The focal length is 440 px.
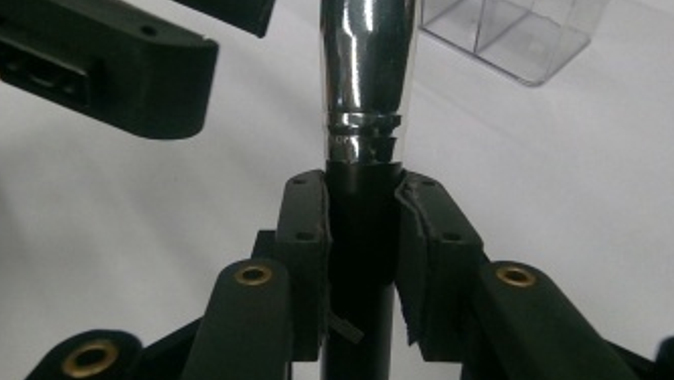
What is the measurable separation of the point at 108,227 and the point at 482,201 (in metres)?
0.19

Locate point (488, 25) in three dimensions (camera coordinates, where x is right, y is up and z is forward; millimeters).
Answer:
(82, 89, 241)

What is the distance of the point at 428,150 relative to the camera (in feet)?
0.76

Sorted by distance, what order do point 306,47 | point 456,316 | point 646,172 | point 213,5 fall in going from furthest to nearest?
point 306,47, point 646,172, point 213,5, point 456,316

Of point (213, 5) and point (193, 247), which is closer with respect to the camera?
point (213, 5)

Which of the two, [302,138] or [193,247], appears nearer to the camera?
[193,247]

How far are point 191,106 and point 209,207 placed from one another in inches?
5.93

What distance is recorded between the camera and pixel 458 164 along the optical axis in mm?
224

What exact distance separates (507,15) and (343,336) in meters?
0.20

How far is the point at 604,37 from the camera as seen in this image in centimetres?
26.5

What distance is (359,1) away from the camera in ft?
0.25

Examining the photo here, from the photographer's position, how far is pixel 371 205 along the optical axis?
8.2 cm

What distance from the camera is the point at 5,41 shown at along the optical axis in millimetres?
73

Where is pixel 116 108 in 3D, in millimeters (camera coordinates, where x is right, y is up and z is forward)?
(-41, 15, 80)

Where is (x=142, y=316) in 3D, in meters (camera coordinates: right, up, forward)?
(-0.088, -0.058, 0.195)

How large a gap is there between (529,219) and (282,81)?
16.2 cm

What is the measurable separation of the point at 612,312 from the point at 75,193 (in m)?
0.27

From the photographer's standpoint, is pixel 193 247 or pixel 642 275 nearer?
pixel 642 275

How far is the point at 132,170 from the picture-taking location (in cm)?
24.4

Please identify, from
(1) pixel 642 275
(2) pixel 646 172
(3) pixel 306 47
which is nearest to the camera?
(1) pixel 642 275

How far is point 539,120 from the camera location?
0.23 m

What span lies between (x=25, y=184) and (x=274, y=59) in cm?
16.5

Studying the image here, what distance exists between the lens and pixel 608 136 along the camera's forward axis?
225mm
